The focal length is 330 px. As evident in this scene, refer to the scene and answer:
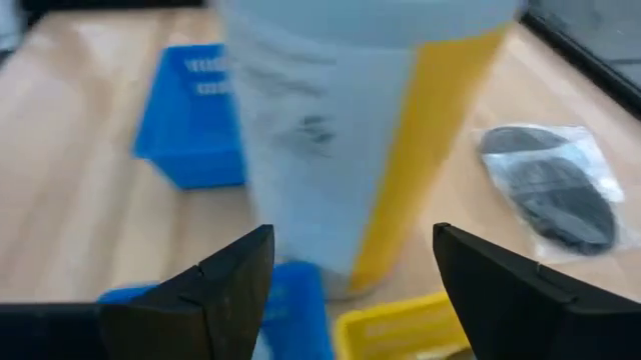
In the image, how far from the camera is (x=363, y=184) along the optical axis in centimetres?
12.2

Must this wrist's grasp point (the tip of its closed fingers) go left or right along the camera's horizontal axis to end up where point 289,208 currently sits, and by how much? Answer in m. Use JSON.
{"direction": "left", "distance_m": 0.025}

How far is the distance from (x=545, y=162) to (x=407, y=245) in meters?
0.152

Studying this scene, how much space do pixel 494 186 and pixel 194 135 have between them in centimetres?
28.7

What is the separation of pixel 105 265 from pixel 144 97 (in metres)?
0.201

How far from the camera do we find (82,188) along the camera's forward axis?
27.0 cm

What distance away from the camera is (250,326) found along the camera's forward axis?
0.083 metres

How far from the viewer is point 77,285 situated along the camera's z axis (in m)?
0.217

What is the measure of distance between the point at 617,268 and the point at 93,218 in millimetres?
406

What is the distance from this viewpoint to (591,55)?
0.423 meters

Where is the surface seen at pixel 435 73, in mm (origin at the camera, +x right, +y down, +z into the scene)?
(31, -30, 89)

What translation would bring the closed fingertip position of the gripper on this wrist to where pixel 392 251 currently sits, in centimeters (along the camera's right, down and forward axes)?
(3.0, 2.1, 7.7)

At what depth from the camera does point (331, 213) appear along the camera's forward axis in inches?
5.45

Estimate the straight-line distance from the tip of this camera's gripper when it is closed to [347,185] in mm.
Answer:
22

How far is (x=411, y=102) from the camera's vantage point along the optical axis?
94mm

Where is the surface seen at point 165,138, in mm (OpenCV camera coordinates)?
(-130, -36, 269)

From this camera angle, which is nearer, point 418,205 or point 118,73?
point 418,205

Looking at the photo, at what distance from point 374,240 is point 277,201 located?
0.164 feet

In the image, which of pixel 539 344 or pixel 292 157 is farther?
pixel 292 157

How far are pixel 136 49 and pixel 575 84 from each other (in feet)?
1.842

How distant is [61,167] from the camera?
11.17 inches

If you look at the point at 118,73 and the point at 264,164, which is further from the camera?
the point at 118,73

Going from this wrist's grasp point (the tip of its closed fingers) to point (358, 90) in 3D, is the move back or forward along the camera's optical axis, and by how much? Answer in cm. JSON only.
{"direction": "back", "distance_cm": 1.9}

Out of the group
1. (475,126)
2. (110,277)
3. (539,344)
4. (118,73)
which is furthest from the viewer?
(118,73)

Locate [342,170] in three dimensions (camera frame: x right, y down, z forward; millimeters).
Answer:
(7, -4, 117)

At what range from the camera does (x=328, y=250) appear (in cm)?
16.4

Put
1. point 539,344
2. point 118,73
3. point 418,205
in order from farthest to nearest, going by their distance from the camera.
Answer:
1. point 118,73
2. point 418,205
3. point 539,344
